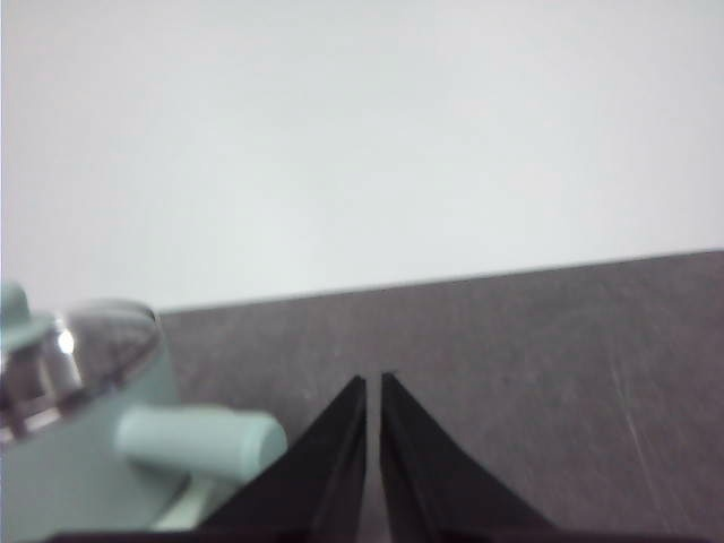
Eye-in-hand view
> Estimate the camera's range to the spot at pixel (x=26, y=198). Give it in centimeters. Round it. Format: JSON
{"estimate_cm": 76}
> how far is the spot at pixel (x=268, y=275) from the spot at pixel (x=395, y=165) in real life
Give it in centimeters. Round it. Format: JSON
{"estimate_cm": 25}
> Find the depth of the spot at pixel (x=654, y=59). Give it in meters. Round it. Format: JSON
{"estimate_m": 0.66}
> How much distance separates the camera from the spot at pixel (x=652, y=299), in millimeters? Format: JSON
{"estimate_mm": 591}
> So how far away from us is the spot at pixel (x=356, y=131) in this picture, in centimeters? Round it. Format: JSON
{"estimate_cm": 71}
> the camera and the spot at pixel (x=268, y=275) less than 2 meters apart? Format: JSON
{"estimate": true}
